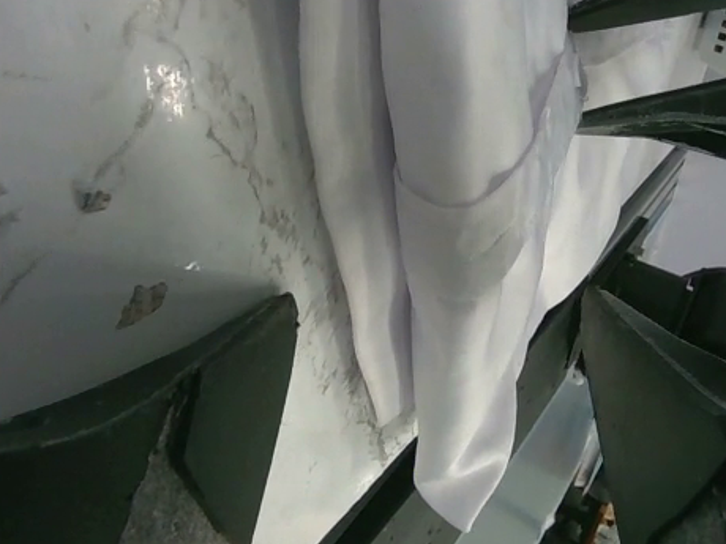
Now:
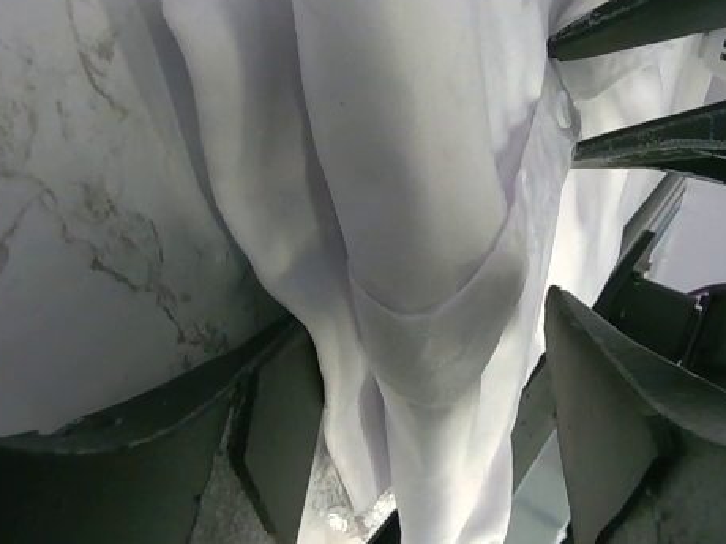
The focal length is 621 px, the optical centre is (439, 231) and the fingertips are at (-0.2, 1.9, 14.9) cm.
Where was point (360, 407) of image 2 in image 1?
[389, 320]
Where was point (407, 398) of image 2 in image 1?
[438, 291]
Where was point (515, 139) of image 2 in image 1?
[541, 84]
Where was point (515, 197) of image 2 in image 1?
[540, 127]
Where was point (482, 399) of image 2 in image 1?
[500, 308]
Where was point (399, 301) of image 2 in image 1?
[439, 195]
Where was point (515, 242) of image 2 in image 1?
[538, 165]
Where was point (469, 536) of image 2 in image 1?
[477, 450]
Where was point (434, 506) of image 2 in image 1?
[452, 405]
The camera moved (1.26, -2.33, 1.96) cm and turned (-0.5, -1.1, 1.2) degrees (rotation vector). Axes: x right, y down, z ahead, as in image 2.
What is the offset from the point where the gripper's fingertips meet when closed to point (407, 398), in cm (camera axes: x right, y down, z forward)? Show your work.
Match in image 1: (438, 291)
Lens distortion: small
With the camera's turn undone = (438, 291) rotated by (0.5, 1.1, -1.2) degrees = (451, 285)
Parallax in y = 285 - 398 = -113 px
Pixels from centre = 285 - 231 = 54 px
Depth = (focal length * move down - pixels from centre * move ahead) / parallax = (621 * (-2.33) - 54 * 1.96) / (-113) = (-1446.93 - 105.84) / (-113) = -1552.77 / (-113) = 13.7 cm
Right of the camera = (x - centre x) * depth / focal length = (407 - 439) * 13.7 / 621 = -0.7 cm
Down from the camera = (y - centre y) * depth / focal length = (398 - 231) * 13.7 / 621 = 3.7 cm
Offset = (right, down, depth) - fingertips = (-0.7, 3.7, 13.7) - (-0.2, 1.9, 14.9) = (-0.5, 1.8, -1.2) cm
If I closed now, would that point be between the fingertips? yes
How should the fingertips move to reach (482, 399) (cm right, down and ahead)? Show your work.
Match in image 1: (500, 308)
Lens distortion: small
With the camera's turn undone = (500, 308) rotated by (0.5, 1.1, -1.2) degrees = (514, 301)
Parallax in y = 301 - 399 = -98 px
Pixels from centre = 301 - 231 = 70 px
Depth = (focal length * move down - pixels from centre * move ahead) / parallax = (621 * (-2.33) - 70 * 1.96) / (-98) = (-1446.93 - 137.2) / (-98) = -1584.13 / (-98) = 16.2 cm
Right of the camera = (x - centre x) * depth / focal length = (482 - 439) * 16.2 / 621 = 1.1 cm
Down from the camera = (y - centre y) * depth / focal length = (399 - 231) * 16.2 / 621 = 4.4 cm
Offset = (right, down, depth) - fingertips = (1.1, 4.4, 16.2) - (-0.2, 1.9, 14.9) = (1.3, 2.5, 1.3) cm
If I closed now, would that point be between the fingertips? no
